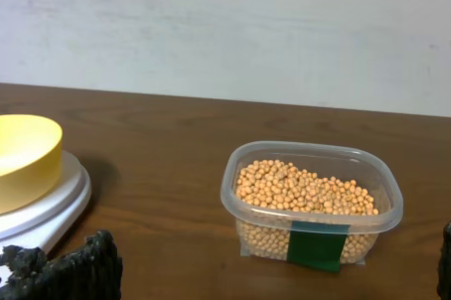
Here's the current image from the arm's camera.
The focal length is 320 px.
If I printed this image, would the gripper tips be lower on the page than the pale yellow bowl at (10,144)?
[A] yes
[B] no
[A] yes
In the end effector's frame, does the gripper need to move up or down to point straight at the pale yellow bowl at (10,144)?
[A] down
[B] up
[A] down
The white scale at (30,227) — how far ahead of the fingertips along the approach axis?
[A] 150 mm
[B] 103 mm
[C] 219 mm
[A] 150 mm
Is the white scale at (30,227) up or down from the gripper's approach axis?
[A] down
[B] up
[A] down
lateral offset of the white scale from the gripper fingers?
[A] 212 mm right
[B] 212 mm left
[B] 212 mm left
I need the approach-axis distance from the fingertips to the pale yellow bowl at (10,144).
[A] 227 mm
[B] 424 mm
[A] 227 mm
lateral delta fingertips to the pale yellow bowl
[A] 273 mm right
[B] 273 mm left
[B] 273 mm left
